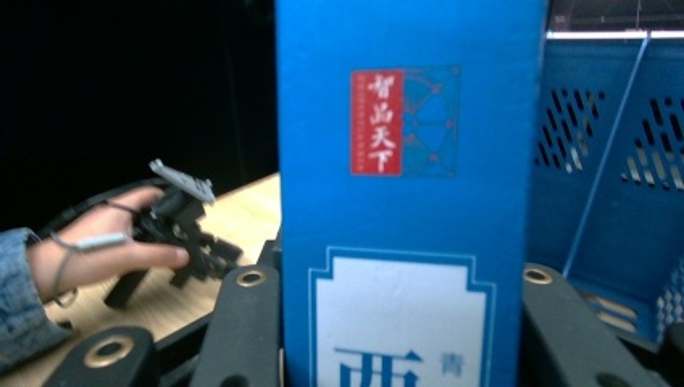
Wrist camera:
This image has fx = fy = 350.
The picture puts the spot at pixel [75, 223] at a depth of 33.4 centimeters.
In this image, the depth of the file holder located at [612, 162] is roughly 35.6 centimeters.
The picture puts the spot at pixel [275, 189] at a depth of 65.5 centimeters.
Relative to the spot at pixel [600, 370], the spot at pixel [179, 129] is further back by 126.7 centimeters.
Relative to the camera, the spot at pixel [263, 200] sits at a depth of 61.7 centimeters.
Looking through the camera, the spot at pixel [25, 284] is about 28.9 centimeters away.
Looking through the camera, the spot at pixel [89, 279] is about 32.2 centimeters away.
